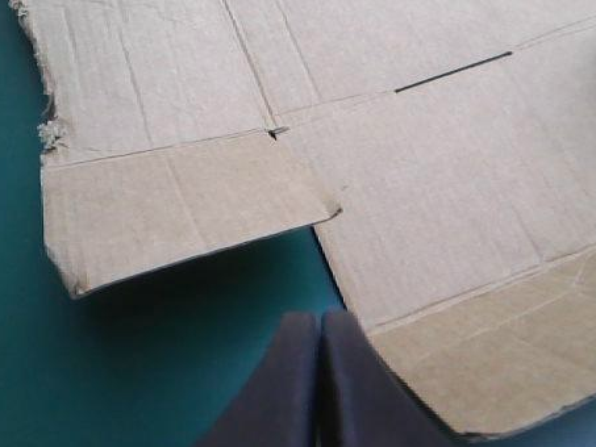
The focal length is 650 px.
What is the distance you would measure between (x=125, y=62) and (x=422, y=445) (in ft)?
0.912

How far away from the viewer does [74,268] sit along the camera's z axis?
0.207 m

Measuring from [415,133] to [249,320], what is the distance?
109 millimetres

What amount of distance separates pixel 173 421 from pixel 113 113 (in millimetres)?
141

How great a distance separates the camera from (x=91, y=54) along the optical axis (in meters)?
0.311

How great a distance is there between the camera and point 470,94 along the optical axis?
292mm

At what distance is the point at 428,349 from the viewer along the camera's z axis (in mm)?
237

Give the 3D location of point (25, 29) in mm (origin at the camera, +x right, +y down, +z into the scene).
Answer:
(-136, -97, 326)

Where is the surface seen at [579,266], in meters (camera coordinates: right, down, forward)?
(0.109, 0.016, 0.251)

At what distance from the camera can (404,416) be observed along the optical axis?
0.083 meters

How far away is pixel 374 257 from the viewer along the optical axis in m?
0.260

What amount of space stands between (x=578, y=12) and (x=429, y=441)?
0.948 feet

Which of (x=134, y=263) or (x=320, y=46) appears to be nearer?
(x=134, y=263)

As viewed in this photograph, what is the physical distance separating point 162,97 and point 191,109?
0.057 ft

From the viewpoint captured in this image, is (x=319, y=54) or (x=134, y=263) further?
(x=319, y=54)

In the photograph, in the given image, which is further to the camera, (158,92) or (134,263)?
(158,92)

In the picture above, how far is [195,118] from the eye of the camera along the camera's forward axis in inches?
11.60

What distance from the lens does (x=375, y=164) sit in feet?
0.916

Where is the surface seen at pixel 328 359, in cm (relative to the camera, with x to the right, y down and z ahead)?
(0.5, 2.0, 9.8)

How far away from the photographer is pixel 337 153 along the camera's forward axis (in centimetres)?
28.4

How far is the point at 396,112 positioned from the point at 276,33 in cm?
7.5
